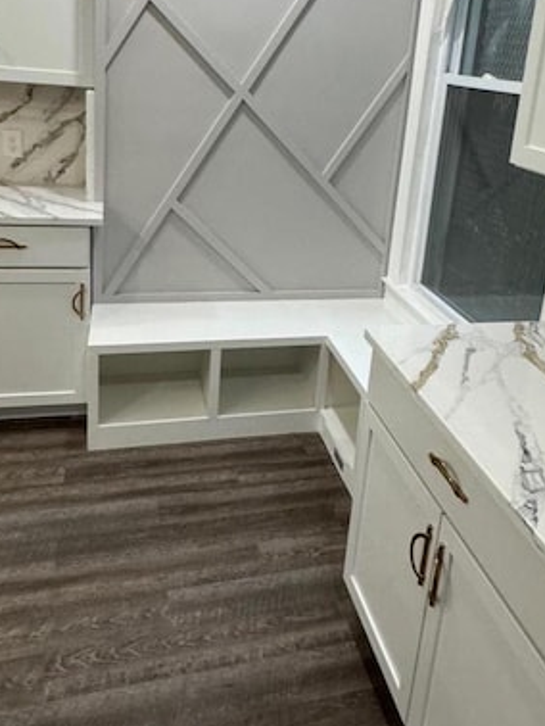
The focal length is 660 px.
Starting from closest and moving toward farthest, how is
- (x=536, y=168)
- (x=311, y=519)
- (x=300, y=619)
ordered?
(x=536, y=168) → (x=300, y=619) → (x=311, y=519)

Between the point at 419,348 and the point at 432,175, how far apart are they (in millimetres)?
1332

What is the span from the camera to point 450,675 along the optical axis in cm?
140

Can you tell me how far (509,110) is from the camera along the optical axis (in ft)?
6.87

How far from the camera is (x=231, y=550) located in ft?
7.46

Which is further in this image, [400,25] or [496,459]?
[400,25]

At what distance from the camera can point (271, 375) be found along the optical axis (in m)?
3.06

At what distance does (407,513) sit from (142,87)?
183 cm

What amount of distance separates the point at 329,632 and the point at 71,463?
3.81 feet

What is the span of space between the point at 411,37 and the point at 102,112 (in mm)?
1299

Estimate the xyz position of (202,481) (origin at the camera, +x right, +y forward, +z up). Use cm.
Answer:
(-24, 258, -40)

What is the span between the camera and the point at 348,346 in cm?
265

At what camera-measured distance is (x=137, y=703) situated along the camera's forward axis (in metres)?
1.82

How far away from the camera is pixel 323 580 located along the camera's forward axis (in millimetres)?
2180

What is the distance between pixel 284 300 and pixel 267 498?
872 mm

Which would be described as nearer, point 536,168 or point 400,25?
point 536,168

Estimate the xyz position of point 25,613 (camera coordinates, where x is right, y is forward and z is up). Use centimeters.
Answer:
(-66, 204, -65)

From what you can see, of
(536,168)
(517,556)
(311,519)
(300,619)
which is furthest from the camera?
(311,519)

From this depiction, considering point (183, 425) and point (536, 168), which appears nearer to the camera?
point (536, 168)

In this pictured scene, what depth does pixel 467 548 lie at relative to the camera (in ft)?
4.19

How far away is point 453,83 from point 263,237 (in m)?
1.01

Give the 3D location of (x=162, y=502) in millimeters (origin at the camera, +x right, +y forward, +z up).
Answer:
(-369, 2471, -445)

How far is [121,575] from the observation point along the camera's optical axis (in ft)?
7.10
